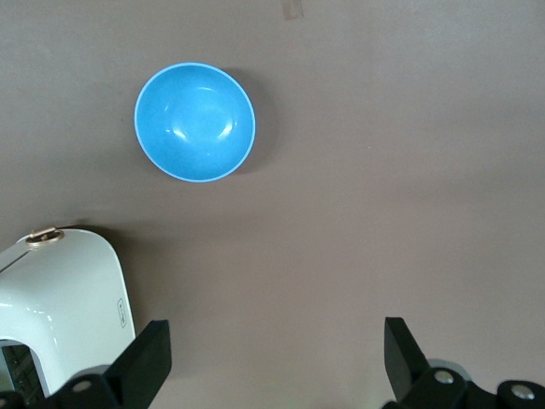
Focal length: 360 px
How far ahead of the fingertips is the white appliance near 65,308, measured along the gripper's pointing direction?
20.4 cm.

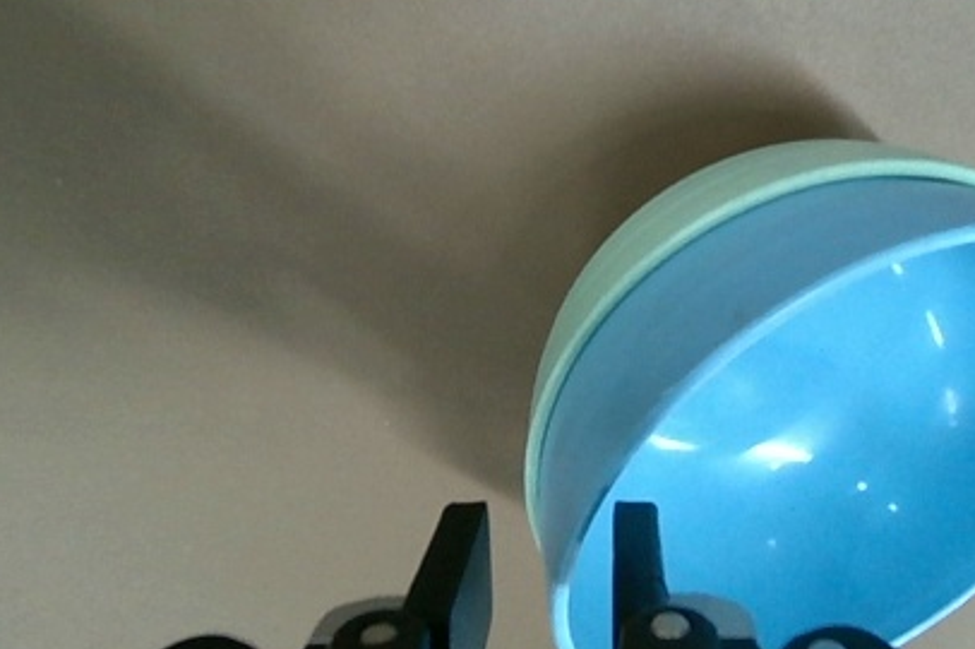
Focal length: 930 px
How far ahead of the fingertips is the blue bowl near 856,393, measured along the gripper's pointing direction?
8.6 cm.

